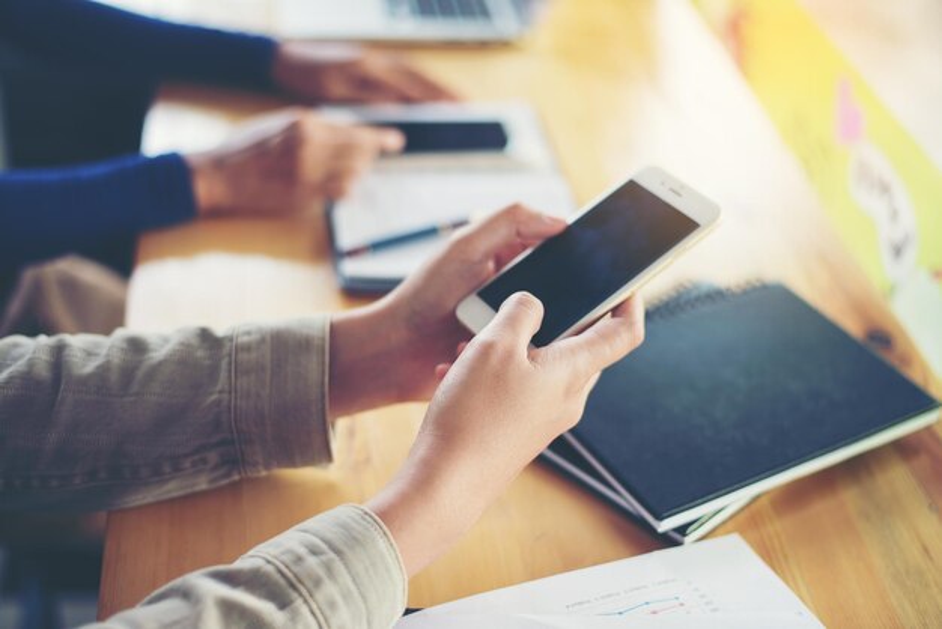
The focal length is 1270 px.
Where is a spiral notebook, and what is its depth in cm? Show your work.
Position in the image: (736, 402)
Opposite edges: (568, 441), (899, 372)
Apparent size = √((899 − 568)² + (441 − 372)²) = 338 px
Physical size ≈ 20.2 cm
Depth = focal length × physical size / apparent size = 1270 × 20.2 / 338 = 75.9 cm
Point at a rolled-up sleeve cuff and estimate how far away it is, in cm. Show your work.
Position in the image: (282, 395)
Opposite edges: (277, 467), (285, 322)
Apparent size = √((285 − 277)² + (467 − 322)²) = 145 px
Physical size ≈ 8.2 cm
Depth = focal length × physical size / apparent size = 1270 × 8.2 / 145 = 71.8 cm
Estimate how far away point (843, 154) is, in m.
0.886
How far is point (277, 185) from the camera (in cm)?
92.7
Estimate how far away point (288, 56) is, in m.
1.063
